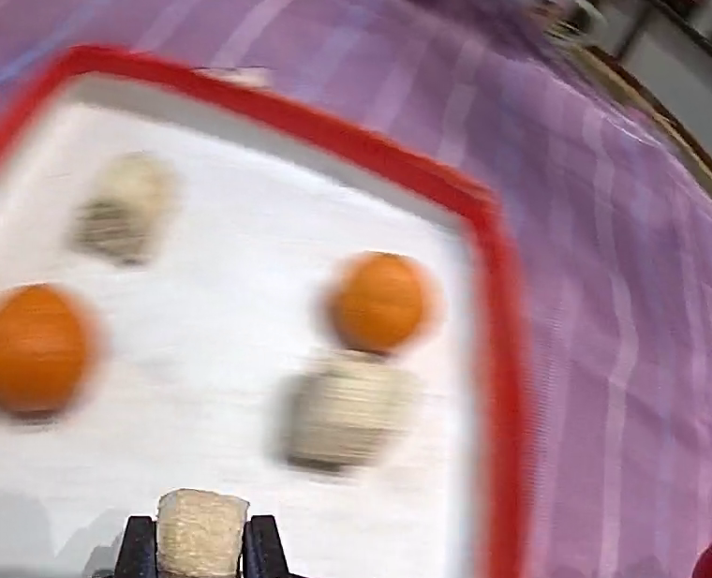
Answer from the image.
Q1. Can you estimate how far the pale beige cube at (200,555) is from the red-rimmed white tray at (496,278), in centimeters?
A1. 18.0

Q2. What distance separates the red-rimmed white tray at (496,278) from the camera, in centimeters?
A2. 24.4

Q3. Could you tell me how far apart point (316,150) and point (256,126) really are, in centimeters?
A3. 2.9

